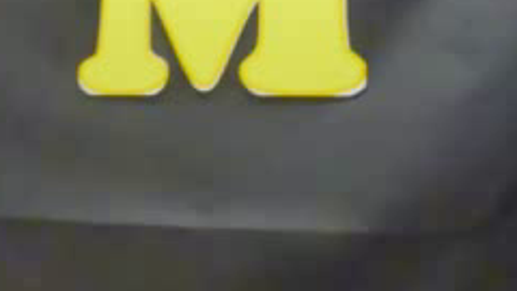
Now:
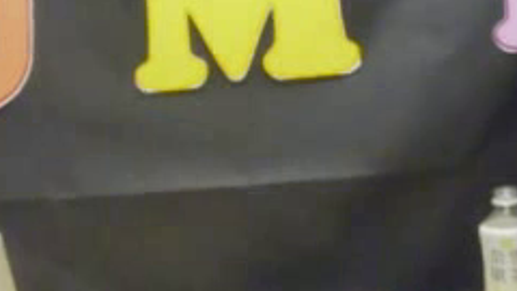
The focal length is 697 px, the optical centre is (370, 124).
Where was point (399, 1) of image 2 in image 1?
[424, 9]
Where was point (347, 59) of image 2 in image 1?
[348, 76]
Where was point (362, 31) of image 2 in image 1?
[372, 42]
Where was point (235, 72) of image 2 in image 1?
[203, 79]
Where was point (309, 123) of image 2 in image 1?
[289, 155]
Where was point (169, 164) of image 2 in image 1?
[108, 188]
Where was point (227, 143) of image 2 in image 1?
[183, 169]
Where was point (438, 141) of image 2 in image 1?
[453, 195]
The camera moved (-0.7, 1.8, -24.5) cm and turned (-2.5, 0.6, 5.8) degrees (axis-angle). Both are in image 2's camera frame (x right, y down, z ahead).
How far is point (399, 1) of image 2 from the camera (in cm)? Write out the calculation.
In image 1: (424, 9)
Lens distortion: too large to triangulate
Depth by eye ≈ 102.7 cm
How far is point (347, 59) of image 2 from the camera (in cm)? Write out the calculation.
In image 1: (348, 76)
Lens distortion: too large to triangulate
Depth by eye ≈ 102.5 cm
